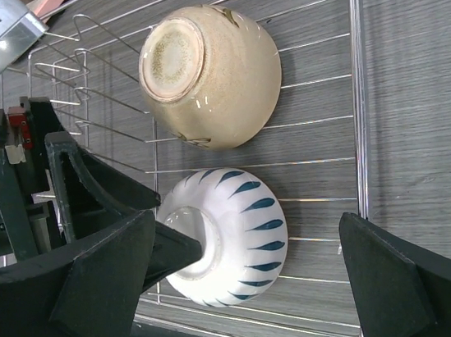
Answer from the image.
(1) How far ahead along the tool axis is the white bowl at column 223, row 207 from the TCP? A rough figure will do. Tell me briefly.
Solution: 2 inches along the approach axis.
(2) does the gripper's pointing line pass within 1.6 inches of the beige bowl at column 211, row 70
True or false?
Solution: true
(3) In this wrist-cam shot, is the white bowl at column 223, row 207 right of the fingers? True or false?
Solution: false
